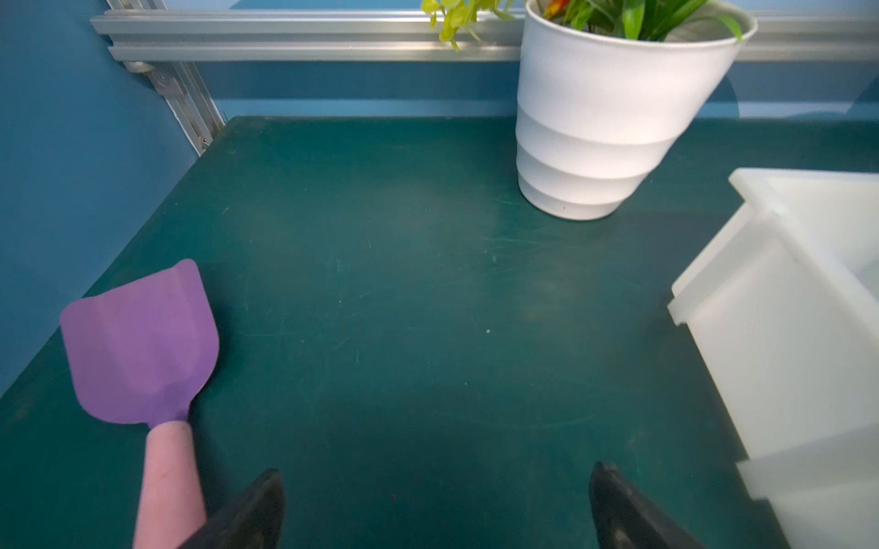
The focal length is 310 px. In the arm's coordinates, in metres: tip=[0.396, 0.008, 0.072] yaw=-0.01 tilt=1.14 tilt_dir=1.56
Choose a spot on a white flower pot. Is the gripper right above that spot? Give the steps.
White flower pot: at (611, 96)
Spot straight below the gripper: (432, 506)
Error right in the picture ~ 0.104 m
Error up in the picture ~ 0.173 m
Picture right, in the arm's axes = (cos(yaw), sin(yaw)) = (cos(-0.01), sin(-0.01)) = (1.000, -0.010)
Picture up, in the arm's axes = (-sin(yaw), cos(yaw)) = (0.010, 1.000)
Move = error right * picture right + error up * picture up = 0.104 * (1.000, -0.010) + 0.173 * (0.010, 1.000) = (0.106, 0.172) m
New position = tip + move = (0.396, 0.008) + (0.106, 0.172) = (0.502, 0.180) m
Distance to move = sqrt(0.106**2 + 0.172**2) = 0.202 m
Lined up (within 0.02 m)? 0.202 >= 0.02, so no
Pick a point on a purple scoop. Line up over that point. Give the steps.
Purple scoop: at (142, 341)
Spot straight below the gripper: (432, 506)
Error right in the picture ~ -0.167 m
Error up in the picture ~ 0.077 m
Picture right, in the arm's axes = (cos(yaw), sin(yaw)) = (cos(-0.01), sin(-0.01)) = (1.000, -0.010)
Picture up, in the arm's axes = (-sin(yaw), cos(yaw)) = (0.010, 1.000)
Move = error right * picture right + error up * picture up = -0.167 * (1.000, -0.010) + 0.077 * (0.010, 1.000) = (-0.166, 0.079) m
New position = tip + move = (0.396, 0.008) + (-0.166, 0.079) = (0.230, 0.087) m
Distance to move = sqrt((-0.166)**2 + 0.079**2) = 0.184 m
Already lined up (within 0.02 m)? 0.184 >= 0.02, so no
